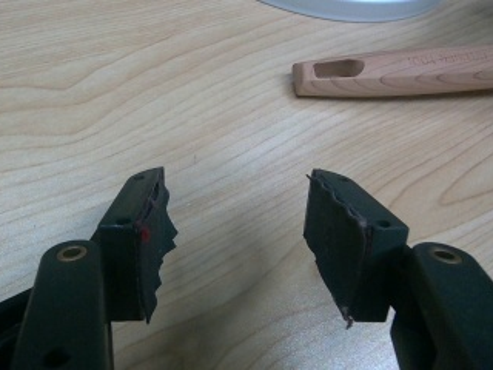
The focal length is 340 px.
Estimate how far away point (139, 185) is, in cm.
9.1
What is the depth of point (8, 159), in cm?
13.0
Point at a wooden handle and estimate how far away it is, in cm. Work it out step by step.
Location: (450, 70)
Opposite edges: (412, 51), (415, 94)
Apparent size = √((415 - 412)² + (94 - 51)²) = 43 px
Real size ≈ 2.0 cm
Distance from the camera = focal length · real size / apparent size = 340 · 2.0 / 43 = 15.8 cm
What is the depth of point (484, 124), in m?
0.167
